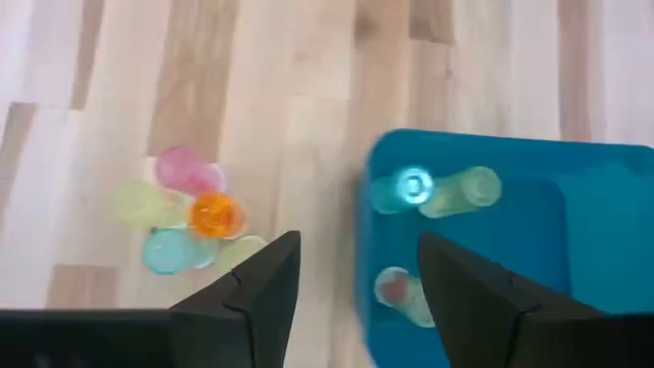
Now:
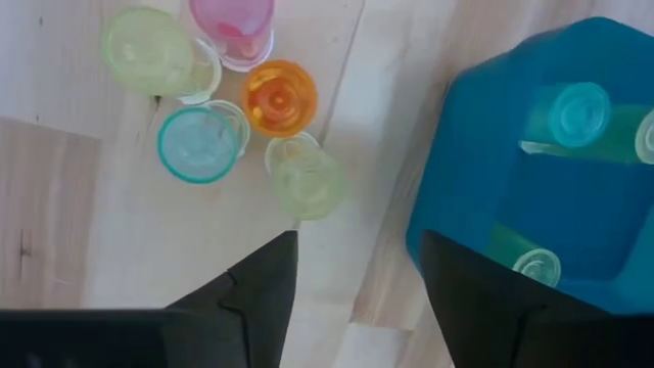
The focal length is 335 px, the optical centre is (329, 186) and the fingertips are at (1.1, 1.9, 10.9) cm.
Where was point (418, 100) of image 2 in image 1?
[336, 198]
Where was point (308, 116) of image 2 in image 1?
[235, 222]
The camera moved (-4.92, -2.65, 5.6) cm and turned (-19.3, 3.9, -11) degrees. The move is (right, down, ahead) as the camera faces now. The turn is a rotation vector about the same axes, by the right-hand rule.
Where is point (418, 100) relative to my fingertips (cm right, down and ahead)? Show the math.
In image 1: (336, 198)
Lens distortion: small
Corrected for the turn = (336, 198) rotated by (19.3, -3.9, 11) degrees = (322, 82)
Disparity in x = 322 - 418 = -96 px
Pixels from centre = 322 - 329 = -7 px
Depth = (focal length * move right - pixels from centre * move ahead) / disparity = (335 * (-4.92) - (-7) * 5.6) / (-96) = (-1648.2 - (-39.2)) / (-96) = -1609 / (-96) = 16.8 cm
Right of the camera = (x - centre x) * depth / focal length = (418 - 329) * 16.8 / 335 = 4.5 cm
Down from the camera = (y - centre y) * depth / focal length = (100 - 186) * 16.8 / 335 = -4.3 cm
Offset = (right, down, depth) - fingertips = (4.5, -4.3, 16.8) - (1.1, 1.9, 10.9) = (3.4, -6.2, 5.9) cm
If I closed now, would that point be between the fingertips? no
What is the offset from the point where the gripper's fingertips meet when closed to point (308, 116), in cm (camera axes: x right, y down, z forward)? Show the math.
In image 1: (235, 222)
Lens distortion: small
Corrected for the turn = (235, 222) rotated by (19.3, -3.9, 11) degrees = (212, 86)
Disparity in x = 212 - 308 = -96 px
Pixels from centre = 212 - 329 = -117 px
Depth = (focal length * move right - pixels from centre * move ahead) / disparity = (335 * (-4.92) - (-117) * 5.6) / (-96) = (-1648.2 - (-655.2)) / (-96) = -993 / (-96) = 10.3 cm
Right of the camera = (x - centre x) * depth / focal length = (308 - 329) * 10.3 / 335 = -0.6 cm
Down from the camera = (y - centre y) * depth / focal length = (116 - 186) * 10.3 / 335 = -2.2 cm
Offset = (right, down, depth) - fingertips = (-0.6, -2.2, 10.3) - (1.1, 1.9, 10.9) = (-1.7, -4.1, -0.6) cm
If I closed now, would that point be between the fingertips? no
